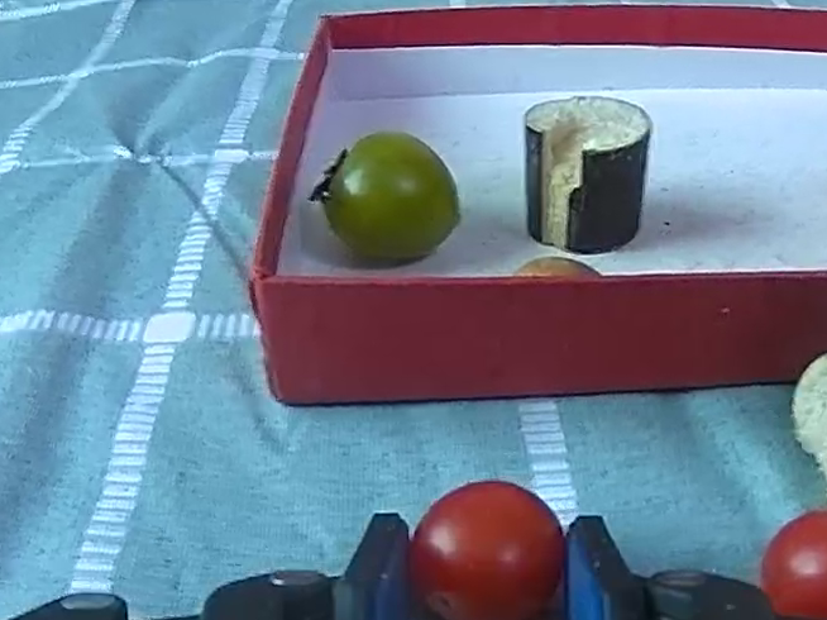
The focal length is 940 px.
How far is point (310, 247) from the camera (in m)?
0.26
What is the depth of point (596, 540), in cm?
13.2
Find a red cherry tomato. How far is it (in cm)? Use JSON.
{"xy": [487, 554], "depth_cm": 14.3}
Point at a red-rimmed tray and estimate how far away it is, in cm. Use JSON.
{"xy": [782, 205], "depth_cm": 29.2}
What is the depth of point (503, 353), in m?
0.21
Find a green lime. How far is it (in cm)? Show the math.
Pixel: (388, 200)
Edges: (348, 149), (433, 250)
Size in pixels = sqrt((433 - 348)^2 + (250 - 149)^2) = 132 px
Real size ≈ 3.6 cm
Distance from the camera = focal length * real size / size in pixels = 940 * 3.6 / 132 = 25.6 cm
